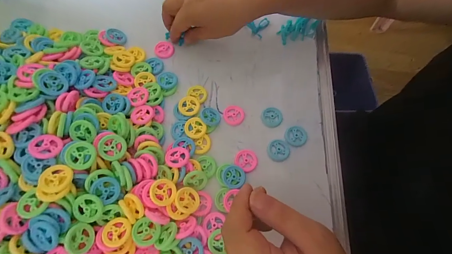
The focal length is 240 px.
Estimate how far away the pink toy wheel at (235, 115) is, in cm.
33.3
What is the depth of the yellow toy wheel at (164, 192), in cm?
26.5
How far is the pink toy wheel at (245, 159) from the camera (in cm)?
31.1
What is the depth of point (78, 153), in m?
0.251
